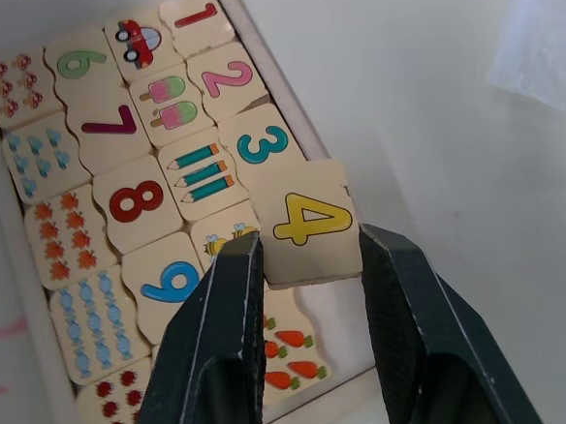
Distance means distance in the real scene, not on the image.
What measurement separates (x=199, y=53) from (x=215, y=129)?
4.0cm

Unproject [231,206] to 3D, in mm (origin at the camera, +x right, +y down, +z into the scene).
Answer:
(-20, -2, 147)

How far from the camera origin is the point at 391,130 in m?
0.164

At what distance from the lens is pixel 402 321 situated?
0.068 meters

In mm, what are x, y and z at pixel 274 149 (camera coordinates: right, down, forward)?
(-3, -25, 155)

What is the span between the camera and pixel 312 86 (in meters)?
0.170

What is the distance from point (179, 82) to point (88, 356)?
11.5 cm

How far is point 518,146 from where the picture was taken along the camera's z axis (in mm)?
163

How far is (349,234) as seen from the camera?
9.7cm

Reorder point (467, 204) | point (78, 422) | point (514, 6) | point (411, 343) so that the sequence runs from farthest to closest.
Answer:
1. point (514, 6)
2. point (467, 204)
3. point (78, 422)
4. point (411, 343)

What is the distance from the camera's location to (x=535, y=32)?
0.179 metres

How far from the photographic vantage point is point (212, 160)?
0.153 m

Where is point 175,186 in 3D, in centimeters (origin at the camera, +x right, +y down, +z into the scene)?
(-4.3, -1.0, 14.9)

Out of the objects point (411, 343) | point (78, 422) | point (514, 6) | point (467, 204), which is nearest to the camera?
point (411, 343)

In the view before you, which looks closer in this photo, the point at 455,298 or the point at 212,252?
the point at 455,298

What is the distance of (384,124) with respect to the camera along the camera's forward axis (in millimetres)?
165

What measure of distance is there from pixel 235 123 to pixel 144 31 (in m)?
0.065

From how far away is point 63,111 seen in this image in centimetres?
15.8

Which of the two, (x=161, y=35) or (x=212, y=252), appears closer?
(x=212, y=252)

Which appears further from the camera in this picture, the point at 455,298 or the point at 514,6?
the point at 514,6

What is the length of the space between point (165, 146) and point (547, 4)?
19.0cm

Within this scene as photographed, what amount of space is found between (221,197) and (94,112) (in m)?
0.068
